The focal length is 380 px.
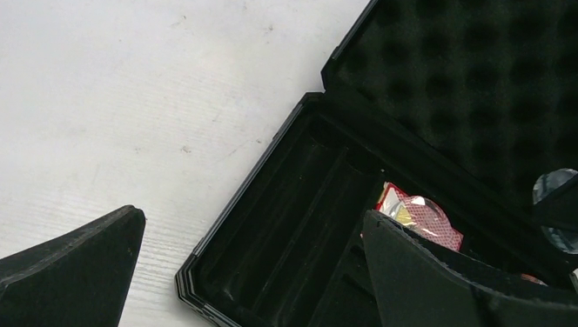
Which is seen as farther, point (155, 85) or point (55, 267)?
point (155, 85)

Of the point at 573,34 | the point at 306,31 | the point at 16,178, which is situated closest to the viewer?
the point at 16,178

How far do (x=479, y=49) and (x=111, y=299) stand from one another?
0.338 meters

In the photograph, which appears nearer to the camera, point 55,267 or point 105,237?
point 55,267

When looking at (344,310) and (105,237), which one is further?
(344,310)

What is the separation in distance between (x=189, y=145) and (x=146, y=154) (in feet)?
0.126

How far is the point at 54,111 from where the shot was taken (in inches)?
12.16

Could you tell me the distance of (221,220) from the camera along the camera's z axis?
27.3 cm

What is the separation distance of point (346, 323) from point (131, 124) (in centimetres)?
25.4

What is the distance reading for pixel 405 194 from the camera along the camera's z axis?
36.6 centimetres

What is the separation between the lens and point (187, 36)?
1.258 ft

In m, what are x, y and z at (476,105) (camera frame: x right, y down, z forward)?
(0.168, -0.052, 0.349)

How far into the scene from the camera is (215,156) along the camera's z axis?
1.130ft

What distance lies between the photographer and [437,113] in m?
0.357

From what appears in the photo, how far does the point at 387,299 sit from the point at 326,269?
20.9 centimetres

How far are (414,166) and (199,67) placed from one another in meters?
0.229

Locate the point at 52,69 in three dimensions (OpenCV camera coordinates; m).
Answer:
(-0.211, -0.084, 0.322)

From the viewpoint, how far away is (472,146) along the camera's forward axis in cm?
36.2

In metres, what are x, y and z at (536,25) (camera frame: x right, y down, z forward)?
(0.200, -0.112, 0.320)

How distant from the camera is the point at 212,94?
0.368 meters

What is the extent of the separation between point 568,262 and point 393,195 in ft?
0.576

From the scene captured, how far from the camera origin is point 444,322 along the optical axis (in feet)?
0.269

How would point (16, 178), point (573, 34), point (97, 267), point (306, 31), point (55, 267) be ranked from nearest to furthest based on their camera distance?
point (55, 267)
point (97, 267)
point (16, 178)
point (573, 34)
point (306, 31)
